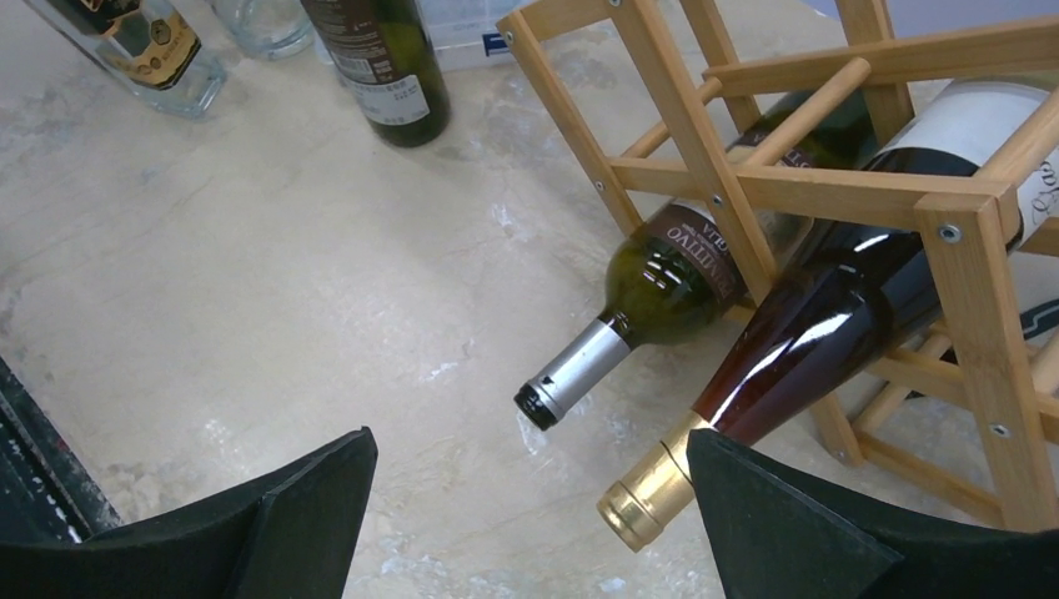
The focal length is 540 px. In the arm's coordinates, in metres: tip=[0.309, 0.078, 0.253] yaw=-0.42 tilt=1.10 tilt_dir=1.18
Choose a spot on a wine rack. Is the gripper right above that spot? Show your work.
Wine rack: at (960, 211)
Where the gripper would land: (556, 483)
Offset right in the image ≈ 0.135 m
Offset up in the image ≈ 0.068 m
Image right, in the arm's axes = (cos(yaw), sin(yaw)) = (cos(-0.42), sin(-0.42)) = (0.913, -0.408)
Image up, in the arm's axes = (-sin(yaw), cos(yaw)) = (0.408, 0.913)
Move = offset right * image right + offset up * image up = 0.135 * (0.913, -0.408) + 0.068 * (0.408, 0.913) = (0.151, 0.007) m
Target = tip + move = (0.309, 0.078) + (0.151, 0.007) = (0.460, 0.085) m
Length of the move = sqrt(0.151^2 + 0.007^2) = 0.151 m
Lined up (within 0.02 m)? 0.151 >= 0.02, so no
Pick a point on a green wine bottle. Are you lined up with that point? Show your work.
Green wine bottle: at (372, 34)
Where the gripper would land: (556, 483)
Offset right in the image ≈ -0.111 m
Offset up in the image ≈ 0.277 m
Image right, in the arm's axes = (cos(yaw), sin(yaw)) = (cos(-0.42), sin(-0.42)) = (0.913, -0.408)
Image up, in the arm's axes = (-sin(yaw), cos(yaw)) = (0.408, 0.913)
Move = offset right * image right + offset up * image up = -0.111 * (0.913, -0.408) + 0.277 * (0.408, 0.913) = (0.012, 0.298) m
Target = tip + move = (0.309, 0.078) + (0.012, 0.298) = (0.321, 0.376) m
Length of the move = sqrt(0.012^2 + 0.298^2) = 0.298 m
Lined up (within 0.02 m)? 0.298 >= 0.02, so no
